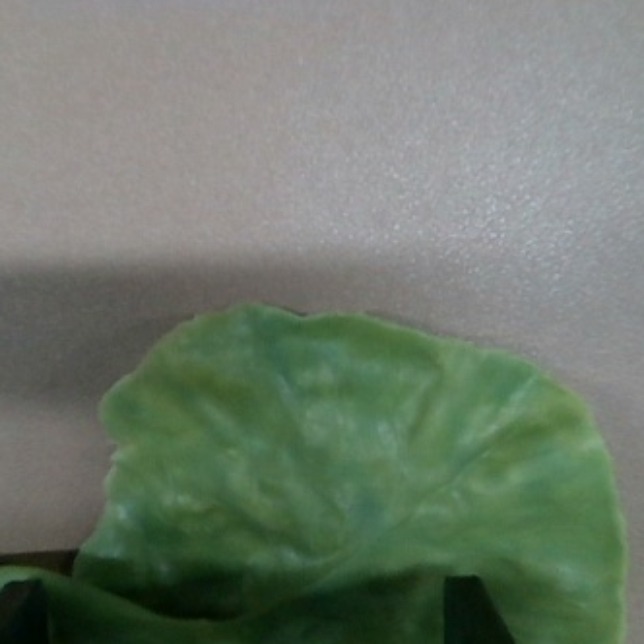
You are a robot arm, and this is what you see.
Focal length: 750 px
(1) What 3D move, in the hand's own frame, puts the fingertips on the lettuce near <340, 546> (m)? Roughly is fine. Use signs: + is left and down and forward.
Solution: [-0.02, -0.02, -0.02]
